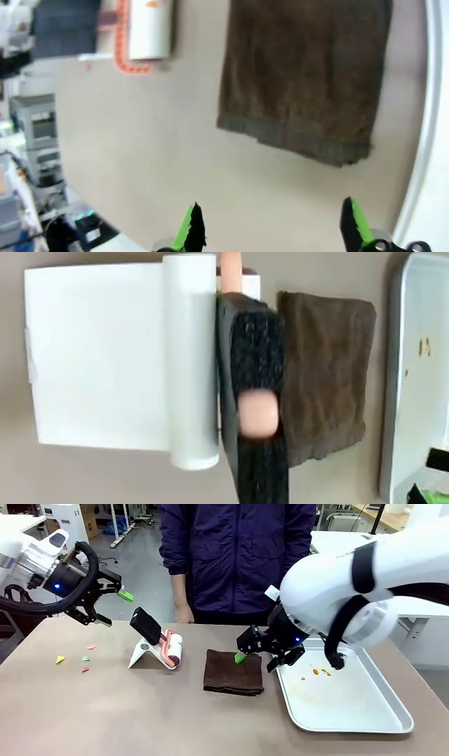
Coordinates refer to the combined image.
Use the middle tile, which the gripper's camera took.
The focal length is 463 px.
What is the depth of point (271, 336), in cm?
16.7
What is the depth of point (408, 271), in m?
0.585
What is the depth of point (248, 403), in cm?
17.2
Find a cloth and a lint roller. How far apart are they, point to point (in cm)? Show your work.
Cloth: at (327, 377), depth ~ 46.2 cm
Lint roller: at (192, 357), depth ~ 22.4 cm
Offset across the image ~ 10.4 cm
Depth offset = 46.2 - 22.4 = 23.8 cm
Straight-line distance = sqrt(offset across the image**2 + depth offset**2) = sqrt(10.4**2 + 23.8**2) = 26.0 cm
